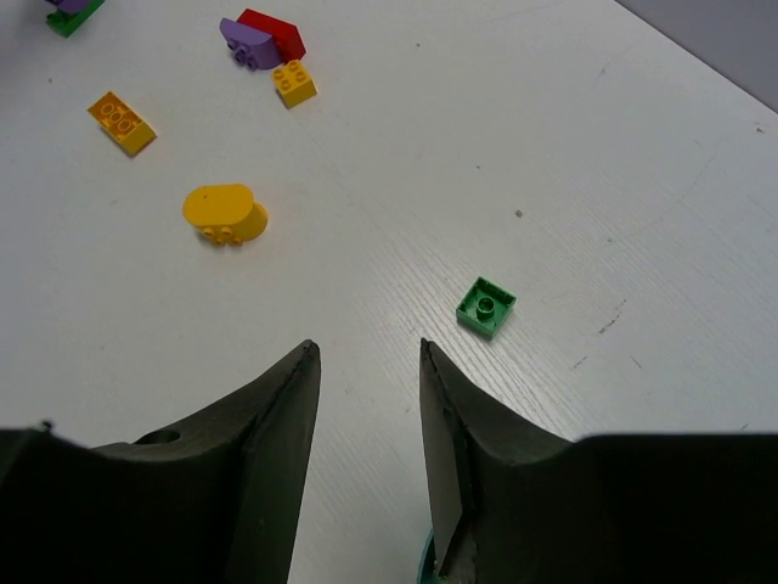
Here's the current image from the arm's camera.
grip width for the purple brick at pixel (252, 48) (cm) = 5
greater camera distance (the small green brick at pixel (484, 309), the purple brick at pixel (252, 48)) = purple brick
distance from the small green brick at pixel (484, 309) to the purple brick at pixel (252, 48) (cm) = 34
